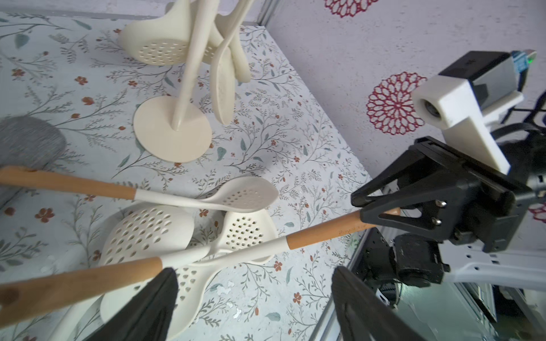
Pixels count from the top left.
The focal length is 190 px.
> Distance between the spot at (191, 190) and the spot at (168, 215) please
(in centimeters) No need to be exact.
8 cm
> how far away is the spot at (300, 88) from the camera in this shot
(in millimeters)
632 mm
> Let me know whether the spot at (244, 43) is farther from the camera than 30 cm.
Yes
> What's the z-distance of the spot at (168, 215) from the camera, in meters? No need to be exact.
0.26 m
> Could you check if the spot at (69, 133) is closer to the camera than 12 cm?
No
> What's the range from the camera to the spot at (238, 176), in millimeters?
389 mm
